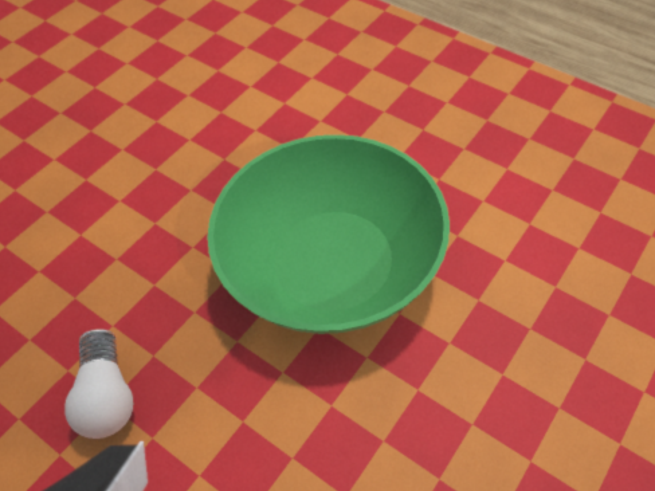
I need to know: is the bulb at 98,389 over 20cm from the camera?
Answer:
Yes.
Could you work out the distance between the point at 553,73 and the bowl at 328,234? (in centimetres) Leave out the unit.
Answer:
20.0
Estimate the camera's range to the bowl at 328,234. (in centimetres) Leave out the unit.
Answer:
34.7
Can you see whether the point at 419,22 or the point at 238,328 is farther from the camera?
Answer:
point at 419,22
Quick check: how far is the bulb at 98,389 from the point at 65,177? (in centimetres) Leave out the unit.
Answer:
16.3
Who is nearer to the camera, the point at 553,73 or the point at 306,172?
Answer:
point at 306,172
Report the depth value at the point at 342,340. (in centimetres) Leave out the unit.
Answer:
31.4
